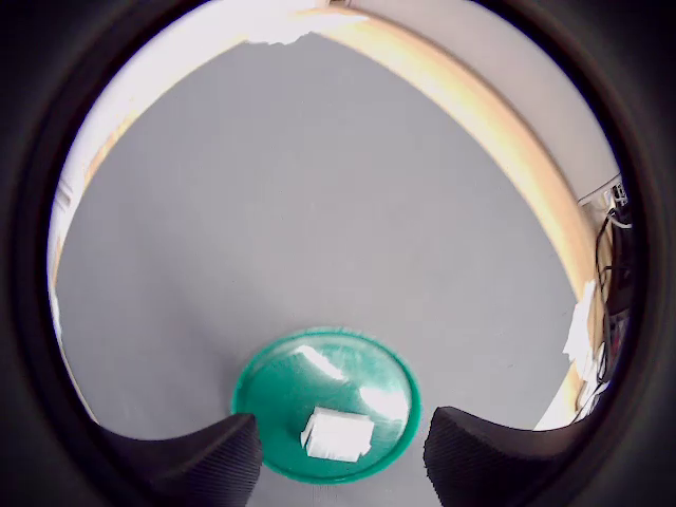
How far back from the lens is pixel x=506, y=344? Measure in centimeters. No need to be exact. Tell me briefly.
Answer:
Roughly 14 cm.
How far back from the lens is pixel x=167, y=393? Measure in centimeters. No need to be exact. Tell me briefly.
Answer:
Roughly 11 cm.
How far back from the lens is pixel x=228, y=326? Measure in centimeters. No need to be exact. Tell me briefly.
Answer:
Roughly 12 cm.
